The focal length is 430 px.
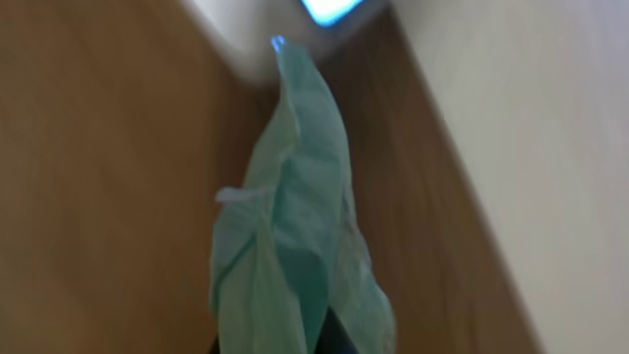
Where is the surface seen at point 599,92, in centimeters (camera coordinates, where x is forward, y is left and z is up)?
(28.2, -17.2, 5.1)

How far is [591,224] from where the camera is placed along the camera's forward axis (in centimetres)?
35.6

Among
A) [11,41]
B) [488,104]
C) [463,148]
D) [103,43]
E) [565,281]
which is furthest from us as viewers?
[565,281]

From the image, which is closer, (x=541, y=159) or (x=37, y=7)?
(x=37, y=7)

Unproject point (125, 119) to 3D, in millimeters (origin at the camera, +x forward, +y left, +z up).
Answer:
(235, 107, 33)

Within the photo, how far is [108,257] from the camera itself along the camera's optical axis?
23.6cm

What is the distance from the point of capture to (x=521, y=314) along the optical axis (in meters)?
0.516

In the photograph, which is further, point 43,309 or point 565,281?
point 565,281

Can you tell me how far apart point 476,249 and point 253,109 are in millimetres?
299

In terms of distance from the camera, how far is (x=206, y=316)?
0.279 m

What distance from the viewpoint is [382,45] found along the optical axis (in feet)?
1.138

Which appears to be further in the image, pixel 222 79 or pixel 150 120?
pixel 222 79

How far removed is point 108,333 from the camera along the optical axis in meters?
0.240

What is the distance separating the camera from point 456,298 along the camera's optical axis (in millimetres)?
453

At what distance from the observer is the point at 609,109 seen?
0.935 feet

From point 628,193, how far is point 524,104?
92mm

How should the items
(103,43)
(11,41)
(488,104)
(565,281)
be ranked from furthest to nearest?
(565,281), (488,104), (103,43), (11,41)

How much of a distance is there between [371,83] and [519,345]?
1.301 feet

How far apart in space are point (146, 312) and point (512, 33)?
0.948ft

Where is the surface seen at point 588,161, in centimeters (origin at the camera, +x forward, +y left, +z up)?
(31.9, -18.9, 1.0)

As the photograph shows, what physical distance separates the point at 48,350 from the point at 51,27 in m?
0.173

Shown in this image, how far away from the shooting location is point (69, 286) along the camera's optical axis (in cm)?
22.4

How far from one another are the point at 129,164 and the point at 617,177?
12.59 inches
